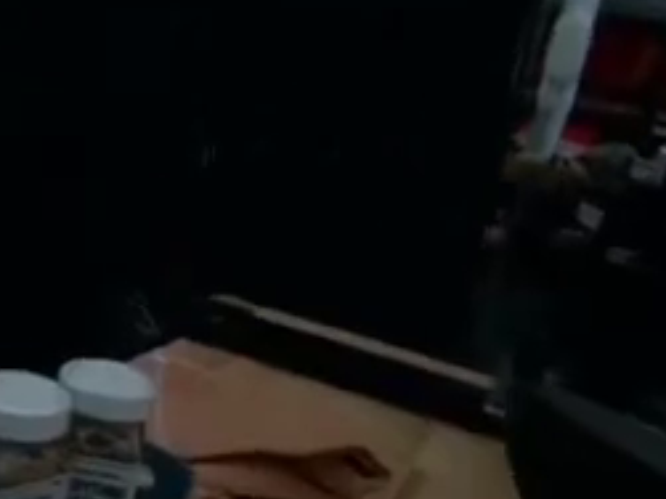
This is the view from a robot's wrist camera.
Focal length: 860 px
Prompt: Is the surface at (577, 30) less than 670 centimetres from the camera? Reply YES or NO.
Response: YES.

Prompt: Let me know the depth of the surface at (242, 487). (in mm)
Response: 526 millimetres.

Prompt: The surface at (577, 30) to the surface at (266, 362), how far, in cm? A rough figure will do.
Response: 252 centimetres.

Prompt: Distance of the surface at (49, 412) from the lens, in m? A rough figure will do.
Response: 0.34 metres.

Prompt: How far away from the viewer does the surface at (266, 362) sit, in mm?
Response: 821 millimetres.

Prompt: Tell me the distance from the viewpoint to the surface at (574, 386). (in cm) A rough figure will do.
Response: 75 centimetres.

